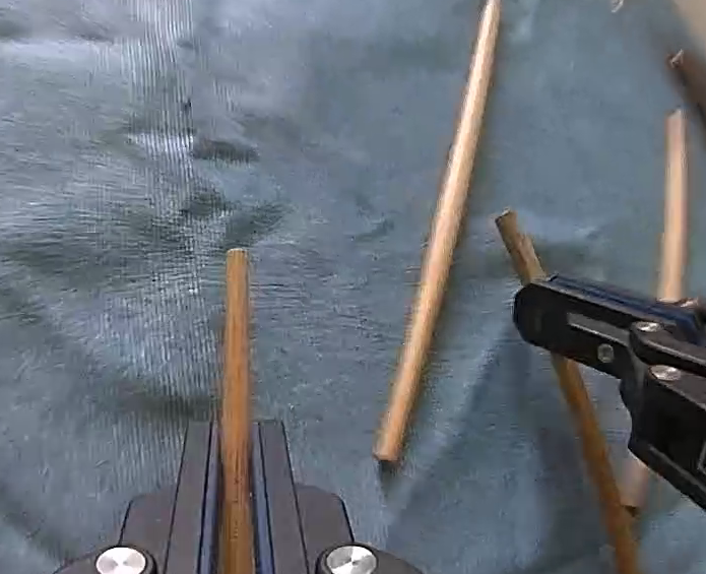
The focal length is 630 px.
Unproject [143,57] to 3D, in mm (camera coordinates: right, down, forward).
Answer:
(-65, -75, 183)

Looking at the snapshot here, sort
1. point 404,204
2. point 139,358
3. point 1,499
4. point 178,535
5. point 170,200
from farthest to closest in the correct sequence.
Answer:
point 404,204
point 170,200
point 139,358
point 1,499
point 178,535

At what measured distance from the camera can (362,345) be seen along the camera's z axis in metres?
0.173

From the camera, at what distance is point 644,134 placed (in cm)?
29.8

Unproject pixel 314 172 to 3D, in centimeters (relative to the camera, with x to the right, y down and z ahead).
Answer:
(-1.2, -3.5, 19.1)

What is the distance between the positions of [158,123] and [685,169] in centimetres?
27.0

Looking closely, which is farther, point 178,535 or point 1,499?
point 1,499

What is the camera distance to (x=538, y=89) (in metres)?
0.269

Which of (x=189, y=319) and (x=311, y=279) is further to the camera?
(x=311, y=279)

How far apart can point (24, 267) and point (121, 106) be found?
2.39 inches

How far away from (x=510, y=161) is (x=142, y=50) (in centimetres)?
14.2

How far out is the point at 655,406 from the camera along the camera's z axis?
0.373 ft

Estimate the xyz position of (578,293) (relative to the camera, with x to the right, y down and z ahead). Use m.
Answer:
(0.064, 0.002, 0.170)

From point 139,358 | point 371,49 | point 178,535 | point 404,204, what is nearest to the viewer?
point 178,535

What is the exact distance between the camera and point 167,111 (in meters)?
0.178

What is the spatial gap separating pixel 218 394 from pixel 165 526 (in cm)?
6.7

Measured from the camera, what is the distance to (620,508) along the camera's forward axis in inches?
7.02

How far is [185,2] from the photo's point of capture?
7.94 inches

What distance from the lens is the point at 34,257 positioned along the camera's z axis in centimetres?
14.2

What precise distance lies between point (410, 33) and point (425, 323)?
0.133 meters

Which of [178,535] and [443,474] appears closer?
[178,535]

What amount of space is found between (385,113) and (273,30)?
0.165 feet

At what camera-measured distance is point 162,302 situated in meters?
0.153
